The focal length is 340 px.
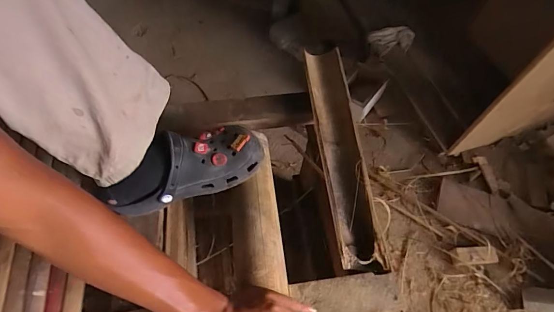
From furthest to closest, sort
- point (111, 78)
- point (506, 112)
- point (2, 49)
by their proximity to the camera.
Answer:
1. point (506, 112)
2. point (111, 78)
3. point (2, 49)

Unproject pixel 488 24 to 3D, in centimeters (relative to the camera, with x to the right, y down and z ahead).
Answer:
(97.0, -60.2, 156.8)

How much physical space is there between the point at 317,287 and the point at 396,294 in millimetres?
115

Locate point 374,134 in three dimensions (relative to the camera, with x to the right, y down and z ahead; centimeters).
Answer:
(33.8, -7.4, 118.1)

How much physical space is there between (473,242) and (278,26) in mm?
1007

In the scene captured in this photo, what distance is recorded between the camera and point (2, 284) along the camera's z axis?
0.472m

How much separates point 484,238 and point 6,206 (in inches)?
43.46

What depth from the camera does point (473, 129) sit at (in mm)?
1001

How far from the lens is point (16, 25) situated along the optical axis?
0.336 meters

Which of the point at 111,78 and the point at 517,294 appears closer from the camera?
the point at 111,78

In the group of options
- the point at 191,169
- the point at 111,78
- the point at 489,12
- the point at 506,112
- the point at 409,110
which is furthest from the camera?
the point at 489,12

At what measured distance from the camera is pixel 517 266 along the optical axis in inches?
37.84

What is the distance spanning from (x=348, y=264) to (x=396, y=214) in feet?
1.923

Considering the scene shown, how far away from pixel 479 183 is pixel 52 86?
3.887ft

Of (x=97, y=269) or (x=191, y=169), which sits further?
(x=191, y=169)

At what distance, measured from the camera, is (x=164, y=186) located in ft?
1.639

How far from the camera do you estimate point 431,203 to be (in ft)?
3.482

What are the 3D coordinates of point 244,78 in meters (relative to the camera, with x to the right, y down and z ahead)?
(-0.123, -0.291, 1.291)

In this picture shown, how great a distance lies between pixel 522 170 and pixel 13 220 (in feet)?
4.350

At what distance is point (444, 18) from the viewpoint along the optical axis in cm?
159.2

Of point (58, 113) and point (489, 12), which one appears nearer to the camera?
point (58, 113)

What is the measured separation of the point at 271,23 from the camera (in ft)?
4.453

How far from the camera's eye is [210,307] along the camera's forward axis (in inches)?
16.23
